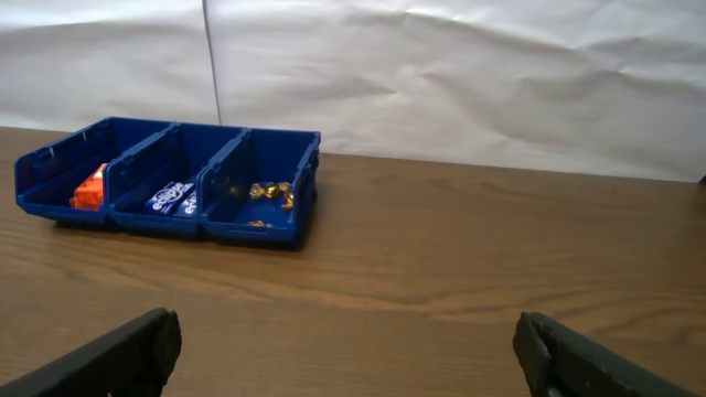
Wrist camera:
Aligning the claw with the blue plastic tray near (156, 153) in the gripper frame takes 24 cm left and 8 cm down.
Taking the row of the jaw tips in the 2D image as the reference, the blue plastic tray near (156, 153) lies above it.
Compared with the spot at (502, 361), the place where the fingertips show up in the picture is higher.
